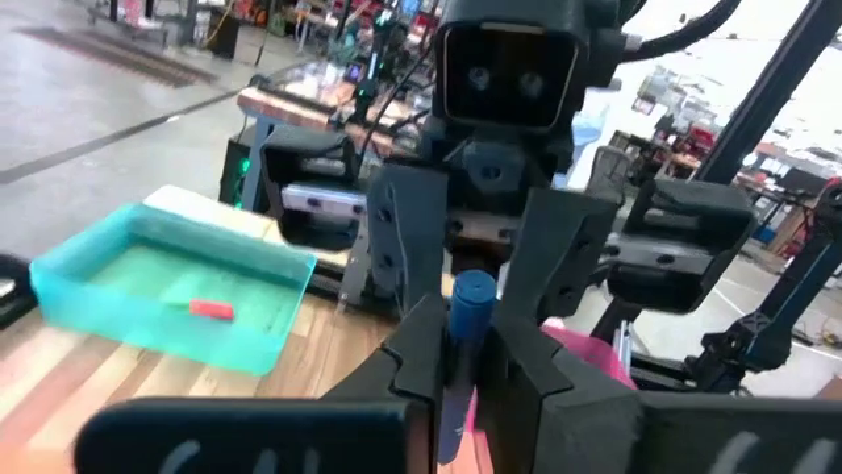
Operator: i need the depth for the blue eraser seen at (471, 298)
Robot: About 3.2in.
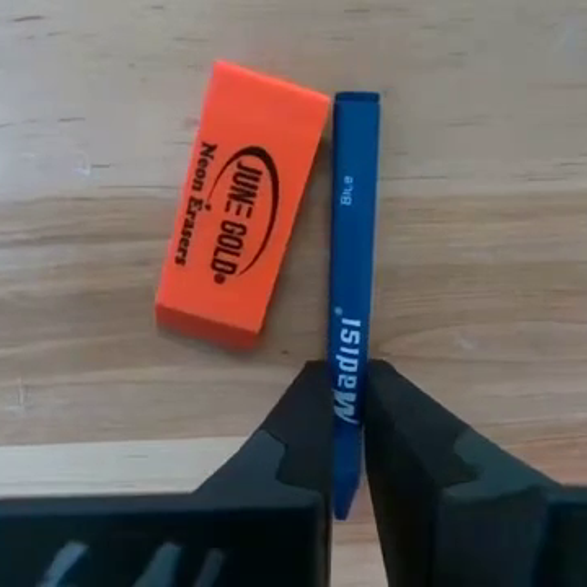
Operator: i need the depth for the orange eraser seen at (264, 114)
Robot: About 3.2in.
